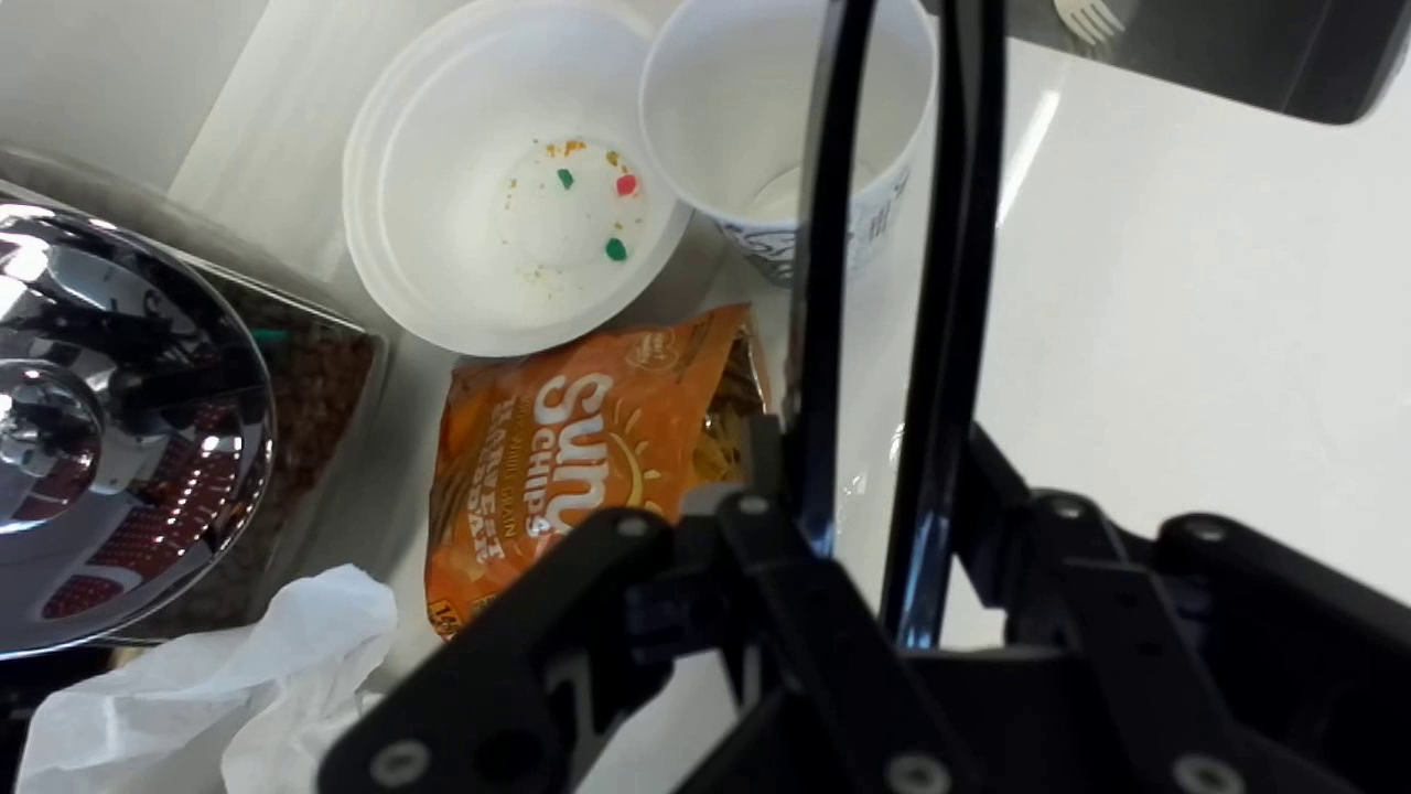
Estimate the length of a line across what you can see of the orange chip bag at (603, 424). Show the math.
True size ≈ 14.6 cm
Edge pixels: (430, 515), (756, 345)
Size in pixels = √((756 − 430)² + (515 − 345)²) = 368 px
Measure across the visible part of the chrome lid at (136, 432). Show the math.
True size ≈ 11.6 cm
Edge pixels: (136, 237), (136, 619)
Size in pixels = 619 − 237 = 382 px
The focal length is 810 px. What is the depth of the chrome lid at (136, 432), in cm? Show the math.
Depth = focal length × true size / size in pixels = 810 × 11.6 / 382 = 24.6 cm
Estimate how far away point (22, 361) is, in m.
0.219
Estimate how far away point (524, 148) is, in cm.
38.3
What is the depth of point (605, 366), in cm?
28.3
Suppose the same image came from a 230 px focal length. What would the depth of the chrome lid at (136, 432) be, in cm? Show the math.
Depth = focal length × true size / size in pixels = 230 × 11.6 / 382 = 7.0 cm
